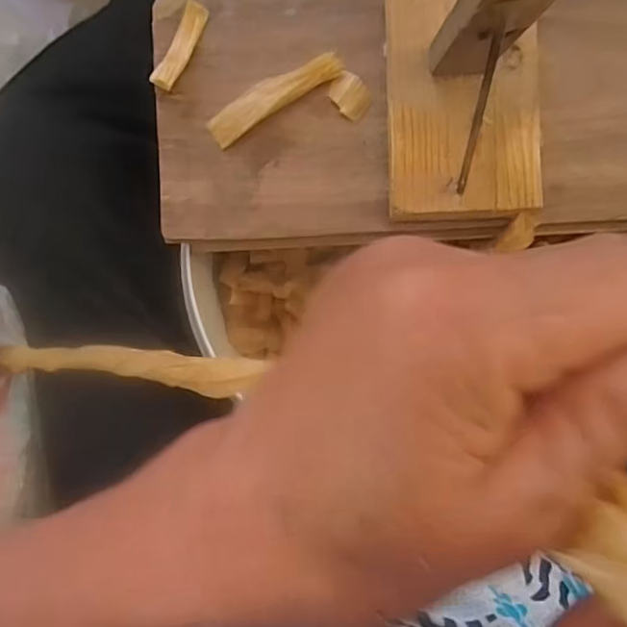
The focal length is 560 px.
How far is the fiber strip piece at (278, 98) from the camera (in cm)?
34.9
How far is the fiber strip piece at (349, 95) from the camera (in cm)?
35.1
